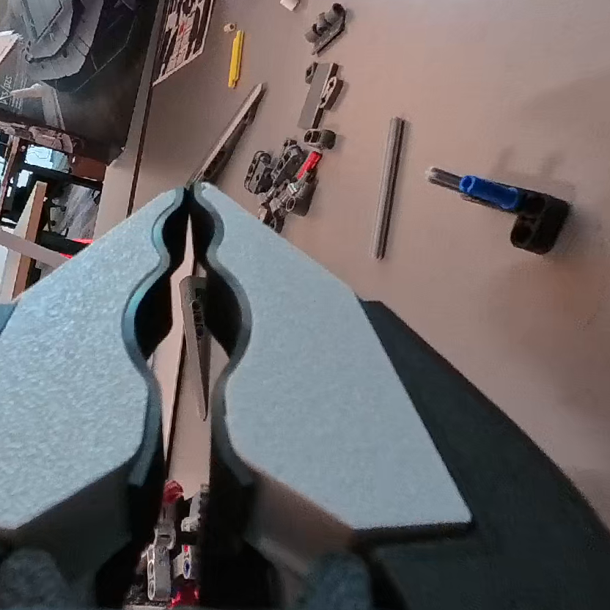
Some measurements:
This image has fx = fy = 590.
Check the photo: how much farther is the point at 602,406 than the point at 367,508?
roughly 8 cm
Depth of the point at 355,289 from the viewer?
roughly 24 cm
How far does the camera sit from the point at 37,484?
roughly 6 cm
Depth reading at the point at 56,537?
roughly 6 cm
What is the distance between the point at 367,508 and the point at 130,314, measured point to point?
roughly 4 cm
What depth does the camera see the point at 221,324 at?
roughly 11 cm
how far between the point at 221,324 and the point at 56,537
roughly 5 cm
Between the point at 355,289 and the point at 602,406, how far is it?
roughly 10 cm
